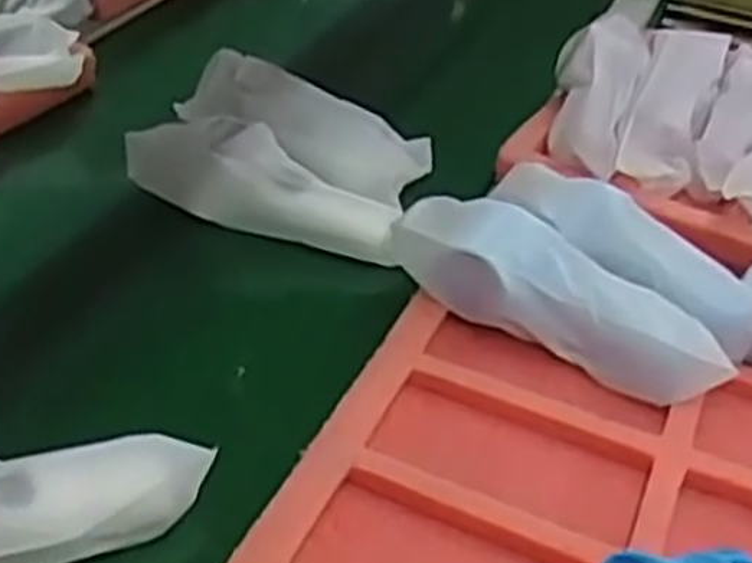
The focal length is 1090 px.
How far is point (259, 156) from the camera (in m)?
0.764
